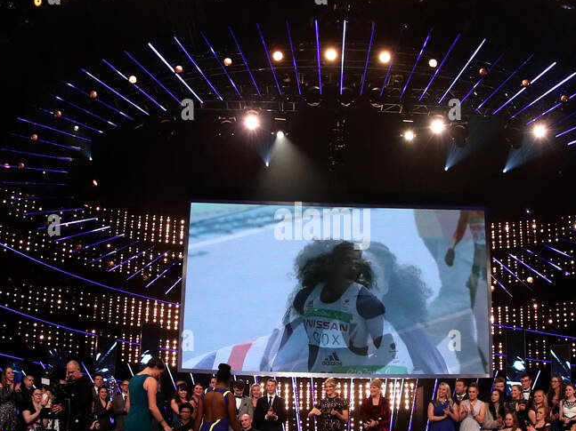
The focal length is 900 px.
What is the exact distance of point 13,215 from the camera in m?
16.2

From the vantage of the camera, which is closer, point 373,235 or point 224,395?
point 224,395

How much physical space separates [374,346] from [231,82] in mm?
4873

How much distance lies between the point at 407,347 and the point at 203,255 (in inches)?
145

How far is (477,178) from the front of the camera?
16.9 metres

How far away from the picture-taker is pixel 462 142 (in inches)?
609

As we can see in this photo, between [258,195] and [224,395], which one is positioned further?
[258,195]

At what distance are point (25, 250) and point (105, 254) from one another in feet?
5.45

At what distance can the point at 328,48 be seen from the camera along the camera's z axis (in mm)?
13795

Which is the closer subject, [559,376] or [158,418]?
[158,418]

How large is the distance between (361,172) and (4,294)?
22.7ft

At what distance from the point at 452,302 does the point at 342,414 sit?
14.5ft

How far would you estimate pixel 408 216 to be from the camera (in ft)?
50.1

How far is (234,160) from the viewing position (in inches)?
664

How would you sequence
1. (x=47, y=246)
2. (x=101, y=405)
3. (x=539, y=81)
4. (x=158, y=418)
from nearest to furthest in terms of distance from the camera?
1. (x=158, y=418)
2. (x=101, y=405)
3. (x=539, y=81)
4. (x=47, y=246)

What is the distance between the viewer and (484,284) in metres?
15.0

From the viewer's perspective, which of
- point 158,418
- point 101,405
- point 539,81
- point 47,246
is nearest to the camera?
point 158,418

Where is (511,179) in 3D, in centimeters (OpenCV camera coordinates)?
(422, -67, 1697)

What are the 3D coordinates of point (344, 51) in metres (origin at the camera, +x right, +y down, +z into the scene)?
(0.88, -2.53, 14.17)

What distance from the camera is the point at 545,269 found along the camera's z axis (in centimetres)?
1840

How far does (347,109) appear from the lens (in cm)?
1460

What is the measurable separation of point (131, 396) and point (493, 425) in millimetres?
5230

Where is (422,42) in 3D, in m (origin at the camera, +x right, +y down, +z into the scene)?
(2.04, -2.61, 13.75)
